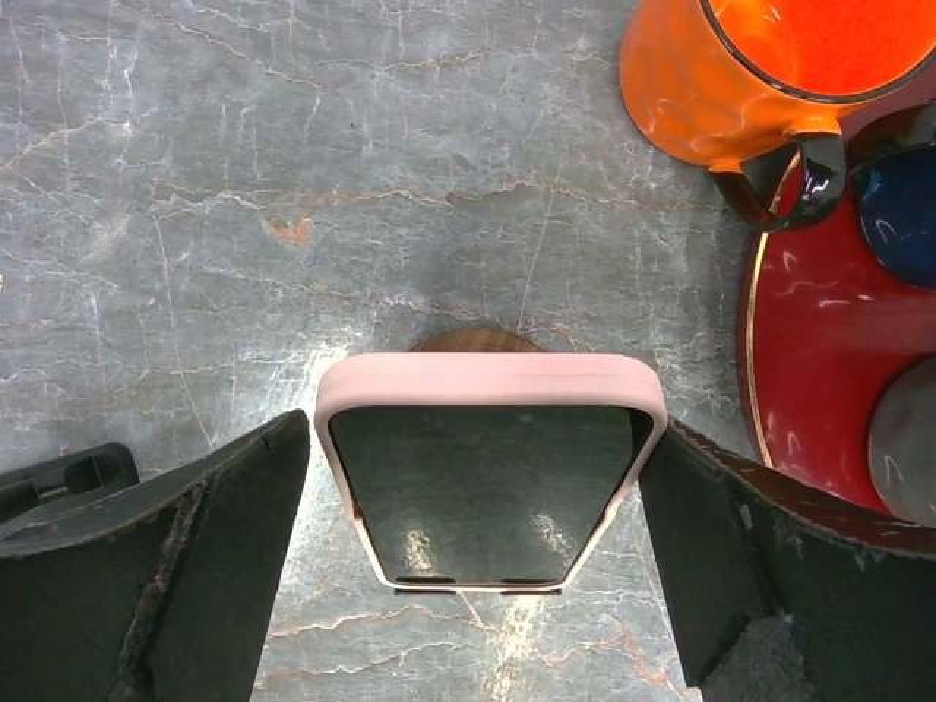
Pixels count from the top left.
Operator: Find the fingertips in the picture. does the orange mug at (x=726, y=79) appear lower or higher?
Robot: In the picture, the orange mug at (x=726, y=79) appears higher than the fingertips.
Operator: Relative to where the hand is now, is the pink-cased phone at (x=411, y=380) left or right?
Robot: Should be left.
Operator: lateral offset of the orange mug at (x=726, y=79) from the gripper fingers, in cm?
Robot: My estimate is 8.1 cm right.
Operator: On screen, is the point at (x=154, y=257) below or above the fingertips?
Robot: In the photo, the point at (x=154, y=257) is above the fingertips.
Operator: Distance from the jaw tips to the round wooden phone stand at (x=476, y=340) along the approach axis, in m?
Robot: That'd be 0.079 m.
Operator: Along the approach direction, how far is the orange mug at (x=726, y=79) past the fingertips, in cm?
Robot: 10.0 cm.
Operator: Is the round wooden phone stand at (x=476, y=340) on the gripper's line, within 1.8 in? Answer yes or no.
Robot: no
